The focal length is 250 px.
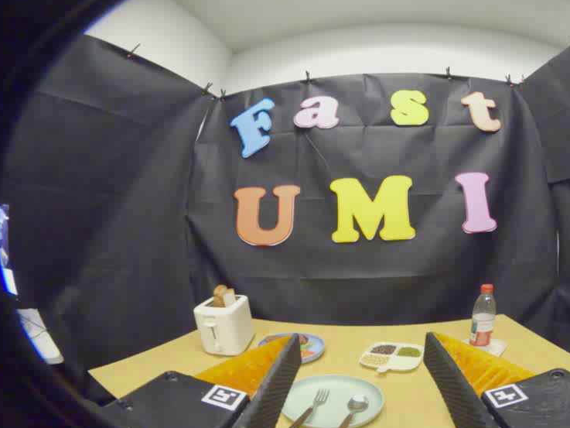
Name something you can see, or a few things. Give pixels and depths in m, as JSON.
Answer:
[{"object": "toaster", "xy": [223, 324], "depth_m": 0.583}, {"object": "pale green plate", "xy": [332, 402], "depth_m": 0.355}, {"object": "divided snack dish", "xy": [391, 355], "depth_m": 0.510}, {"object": "bottle", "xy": [482, 318], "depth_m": 0.399}]

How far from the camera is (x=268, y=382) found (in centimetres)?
8.4

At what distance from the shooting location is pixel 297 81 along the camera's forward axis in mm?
1233

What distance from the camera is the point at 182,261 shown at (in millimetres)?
1095

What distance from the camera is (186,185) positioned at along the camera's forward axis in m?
1.18

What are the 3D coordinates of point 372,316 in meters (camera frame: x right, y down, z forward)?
(0.340, 0.499, 0.917)

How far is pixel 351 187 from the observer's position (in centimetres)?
104.8

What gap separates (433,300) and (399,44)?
173.7 centimetres

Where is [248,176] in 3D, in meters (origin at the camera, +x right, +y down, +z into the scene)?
(-0.184, -0.202, 1.191)

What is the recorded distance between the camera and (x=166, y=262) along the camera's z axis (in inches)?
39.98

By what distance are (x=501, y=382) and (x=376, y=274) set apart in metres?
0.97

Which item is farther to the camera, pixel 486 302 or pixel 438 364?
pixel 486 302

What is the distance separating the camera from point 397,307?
2.921 ft

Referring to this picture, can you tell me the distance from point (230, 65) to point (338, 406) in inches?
84.62

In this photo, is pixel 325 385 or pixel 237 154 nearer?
pixel 325 385

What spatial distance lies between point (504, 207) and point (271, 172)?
1098 millimetres

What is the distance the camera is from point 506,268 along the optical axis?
2.378 feet

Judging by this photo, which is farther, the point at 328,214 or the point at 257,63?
the point at 257,63
